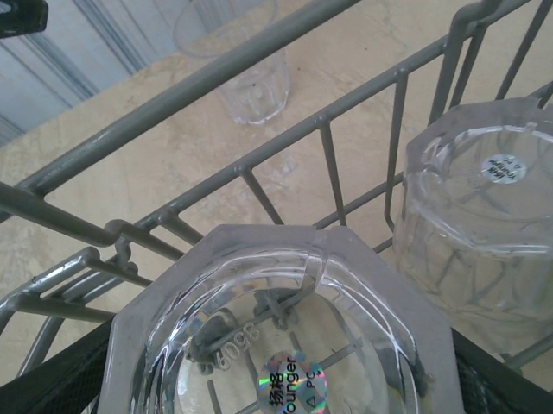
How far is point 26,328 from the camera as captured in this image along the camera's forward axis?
288mm

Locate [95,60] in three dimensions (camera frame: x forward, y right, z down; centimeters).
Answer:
(42.9, -22.7, -18.3)

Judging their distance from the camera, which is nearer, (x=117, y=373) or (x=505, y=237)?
(x=117, y=373)

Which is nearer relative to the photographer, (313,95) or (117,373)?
(117,373)

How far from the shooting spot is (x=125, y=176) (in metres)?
0.334

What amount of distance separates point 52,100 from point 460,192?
50.5 cm

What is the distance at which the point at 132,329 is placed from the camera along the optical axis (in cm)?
7.9

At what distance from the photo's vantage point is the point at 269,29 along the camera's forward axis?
0.067 meters

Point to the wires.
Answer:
(238, 70)

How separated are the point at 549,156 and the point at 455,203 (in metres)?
0.034

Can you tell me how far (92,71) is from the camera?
43.7 centimetres

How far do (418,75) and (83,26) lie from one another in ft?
1.229

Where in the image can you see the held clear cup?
(285, 346)

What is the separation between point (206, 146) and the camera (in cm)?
32.5

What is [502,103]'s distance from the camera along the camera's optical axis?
4.98 inches

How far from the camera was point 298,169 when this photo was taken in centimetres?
28.9

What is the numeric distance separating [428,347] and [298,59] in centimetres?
32.4

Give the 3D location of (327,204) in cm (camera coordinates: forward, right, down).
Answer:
(26.9, 4.2, 0.0)

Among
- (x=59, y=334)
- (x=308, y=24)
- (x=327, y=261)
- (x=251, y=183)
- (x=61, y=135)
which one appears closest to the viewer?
(x=308, y=24)
